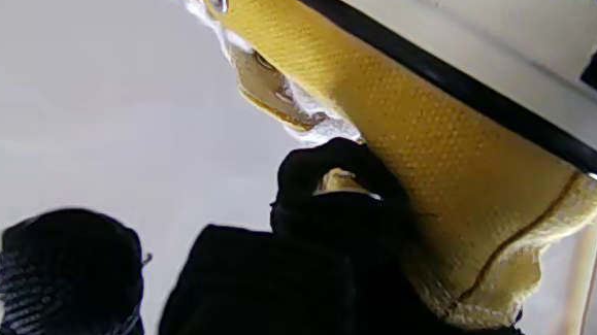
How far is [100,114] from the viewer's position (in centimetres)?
45.8

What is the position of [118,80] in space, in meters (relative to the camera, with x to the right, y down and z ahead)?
(-0.148, -0.072, 0.457)

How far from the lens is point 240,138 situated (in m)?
0.539

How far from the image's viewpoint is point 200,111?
50.6 cm

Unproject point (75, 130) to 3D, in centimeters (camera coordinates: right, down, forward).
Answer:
(-18.0, -3.0, 44.9)

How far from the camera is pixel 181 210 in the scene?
0.530 metres

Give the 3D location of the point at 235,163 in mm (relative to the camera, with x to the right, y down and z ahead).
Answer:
(-61, -5, 546)

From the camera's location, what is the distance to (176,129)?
1.640 ft

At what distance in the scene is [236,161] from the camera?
21.46 inches

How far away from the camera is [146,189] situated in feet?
1.643

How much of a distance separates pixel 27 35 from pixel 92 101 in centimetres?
7.0

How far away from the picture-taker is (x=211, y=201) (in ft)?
1.792

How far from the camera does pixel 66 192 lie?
46.0 cm
